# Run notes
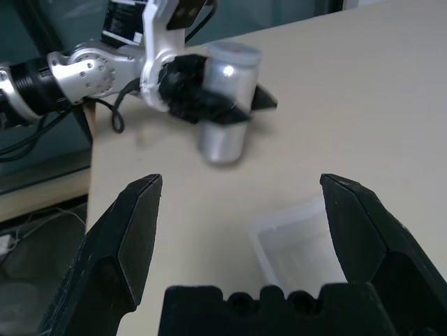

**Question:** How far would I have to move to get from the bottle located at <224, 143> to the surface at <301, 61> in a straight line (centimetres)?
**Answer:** 38.7 cm

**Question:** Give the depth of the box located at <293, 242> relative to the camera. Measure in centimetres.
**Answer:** 25.6 cm

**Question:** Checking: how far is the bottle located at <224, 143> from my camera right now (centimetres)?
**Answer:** 30.9 cm

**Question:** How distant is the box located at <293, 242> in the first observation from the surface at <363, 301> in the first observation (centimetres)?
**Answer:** 20.6 cm

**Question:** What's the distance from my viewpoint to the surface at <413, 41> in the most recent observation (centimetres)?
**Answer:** 58.3 cm

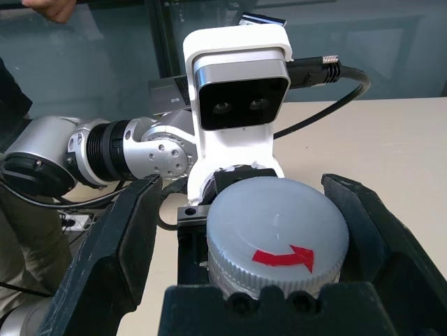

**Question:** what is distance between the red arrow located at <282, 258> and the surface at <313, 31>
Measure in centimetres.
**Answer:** 110.3 cm

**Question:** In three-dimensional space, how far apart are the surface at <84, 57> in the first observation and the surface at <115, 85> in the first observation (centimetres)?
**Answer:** 4.3 cm

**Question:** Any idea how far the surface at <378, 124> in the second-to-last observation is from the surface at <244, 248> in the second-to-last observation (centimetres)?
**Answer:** 26.6 cm

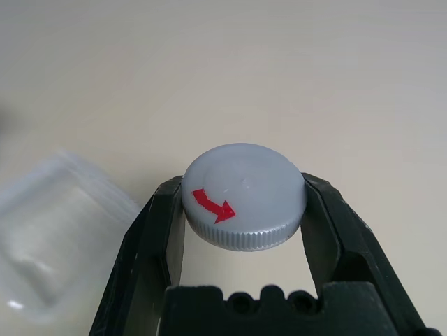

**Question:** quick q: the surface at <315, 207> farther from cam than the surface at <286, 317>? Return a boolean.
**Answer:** true

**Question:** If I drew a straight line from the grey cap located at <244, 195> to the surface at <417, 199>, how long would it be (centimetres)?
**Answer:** 29.5 cm

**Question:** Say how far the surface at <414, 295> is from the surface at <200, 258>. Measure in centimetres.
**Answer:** 19.3 cm

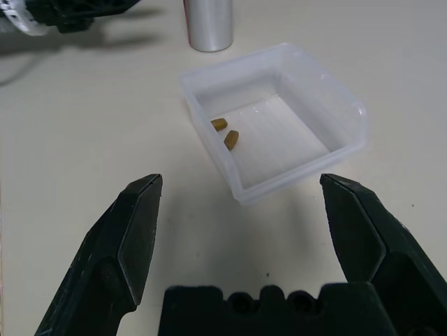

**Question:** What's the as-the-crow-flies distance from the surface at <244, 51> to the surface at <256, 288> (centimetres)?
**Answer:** 25.2 cm

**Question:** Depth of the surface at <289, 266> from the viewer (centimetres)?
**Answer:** 16.5 cm

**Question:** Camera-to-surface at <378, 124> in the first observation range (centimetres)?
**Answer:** 37.9 cm

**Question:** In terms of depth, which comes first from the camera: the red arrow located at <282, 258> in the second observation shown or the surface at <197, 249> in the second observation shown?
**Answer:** the red arrow located at <282, 258> in the second observation shown

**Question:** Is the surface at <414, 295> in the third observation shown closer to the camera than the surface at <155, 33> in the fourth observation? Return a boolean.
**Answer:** true

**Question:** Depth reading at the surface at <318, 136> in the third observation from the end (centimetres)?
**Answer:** 54.5 cm

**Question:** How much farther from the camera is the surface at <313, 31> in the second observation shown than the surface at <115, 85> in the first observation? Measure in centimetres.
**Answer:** 67.9 cm

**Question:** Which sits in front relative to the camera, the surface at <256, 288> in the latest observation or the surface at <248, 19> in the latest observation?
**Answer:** the surface at <256, 288> in the latest observation

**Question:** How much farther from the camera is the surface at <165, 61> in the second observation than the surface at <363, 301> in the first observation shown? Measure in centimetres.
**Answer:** 101.2 cm

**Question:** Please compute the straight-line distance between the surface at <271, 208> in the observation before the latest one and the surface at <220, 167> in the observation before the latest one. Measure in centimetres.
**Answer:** 2.8 cm

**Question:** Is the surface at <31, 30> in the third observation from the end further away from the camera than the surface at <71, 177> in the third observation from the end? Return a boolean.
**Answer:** true

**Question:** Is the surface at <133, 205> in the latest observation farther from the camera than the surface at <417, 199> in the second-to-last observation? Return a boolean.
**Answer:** false

